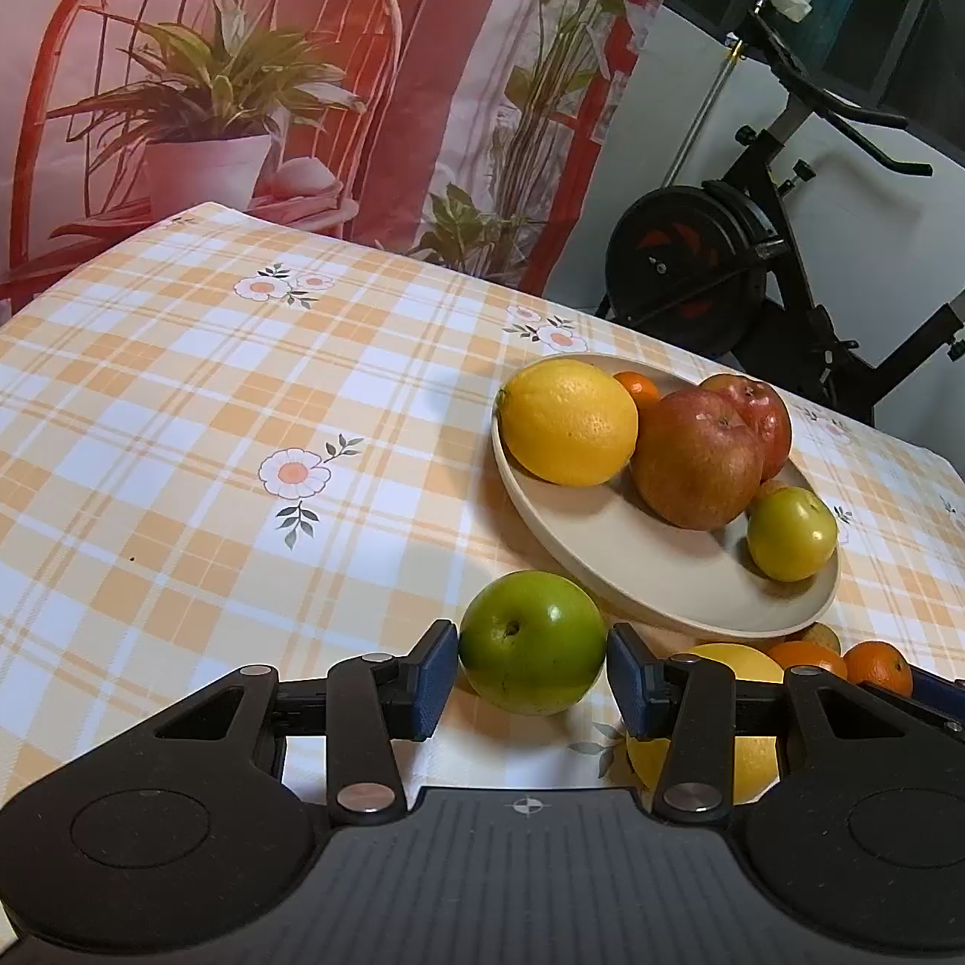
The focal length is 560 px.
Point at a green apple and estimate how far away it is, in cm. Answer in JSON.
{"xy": [534, 635], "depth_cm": 14.1}
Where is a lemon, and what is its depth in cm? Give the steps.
Position in the image: (567, 420)
Endpoints: (499, 422), (638, 422)
Size in the image = 638 - 499 = 139 px
Actual size ≈ 6.2 cm
Depth = focal length * actual size / size in the image = 560 * 6.2 / 139 = 25.0 cm
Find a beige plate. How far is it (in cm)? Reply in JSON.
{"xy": [698, 584], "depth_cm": 24.7}
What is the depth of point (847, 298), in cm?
122.1
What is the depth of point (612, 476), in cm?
25.2
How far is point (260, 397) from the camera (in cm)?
24.6
